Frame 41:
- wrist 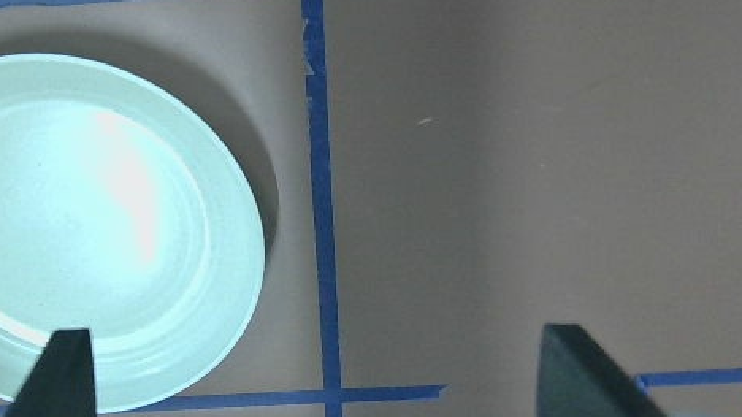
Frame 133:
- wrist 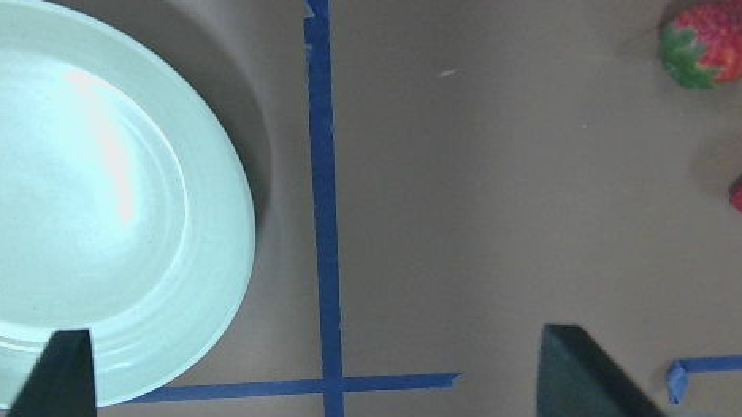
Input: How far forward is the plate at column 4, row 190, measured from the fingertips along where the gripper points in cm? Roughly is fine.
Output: 15 cm.
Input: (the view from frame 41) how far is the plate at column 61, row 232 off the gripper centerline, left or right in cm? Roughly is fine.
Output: Left by 12 cm.
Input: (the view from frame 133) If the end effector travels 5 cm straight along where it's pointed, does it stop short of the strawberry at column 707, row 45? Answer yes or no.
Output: Yes.
